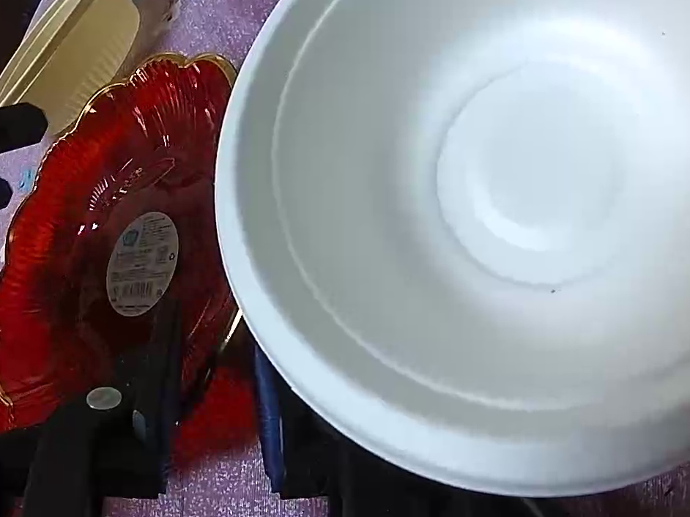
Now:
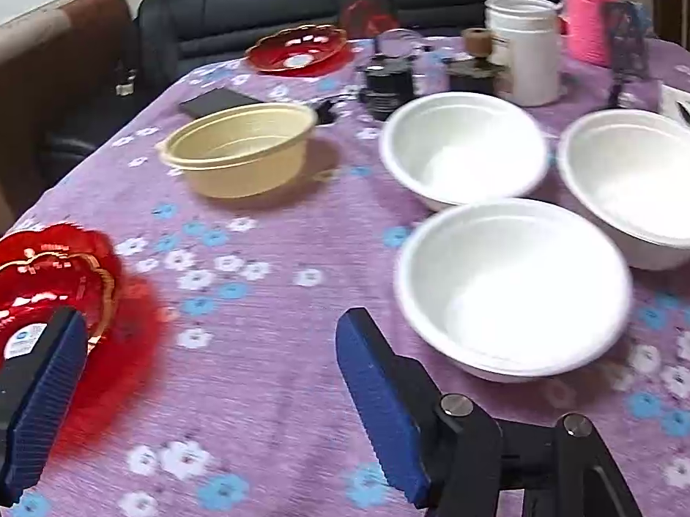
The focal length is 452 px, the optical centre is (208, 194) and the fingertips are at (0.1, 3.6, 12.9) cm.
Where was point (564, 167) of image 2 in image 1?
out of view
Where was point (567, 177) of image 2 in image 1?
out of view
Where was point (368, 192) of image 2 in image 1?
[220, 8]
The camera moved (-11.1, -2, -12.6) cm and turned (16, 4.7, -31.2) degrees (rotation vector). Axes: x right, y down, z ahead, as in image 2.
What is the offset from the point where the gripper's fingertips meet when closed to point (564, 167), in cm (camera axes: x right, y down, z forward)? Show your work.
Match in image 1: out of view, so can't triangulate
Depth: about 22.9 cm
Right of the camera: about 23.4 cm
Down from the camera: about -1.8 cm
Offset = (right, down, depth) - fingertips = (23.4, -1.8, 22.9) - (0.1, 3.6, 12.9) = (23.3, -5.4, 10.0) cm
Would the fingertips close on that exact spot? no
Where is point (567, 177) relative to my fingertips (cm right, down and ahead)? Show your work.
Match in image 1: out of view, so can't triangulate
Depth: about 22.1 cm
Right of the camera: about 22.9 cm
Down from the camera: about -1.1 cm
Offset = (right, down, depth) - fingertips = (22.9, -1.1, 22.1) - (0.1, 3.6, 12.9) = (22.8, -4.7, 9.2) cm
Would the fingertips close on that exact spot? no
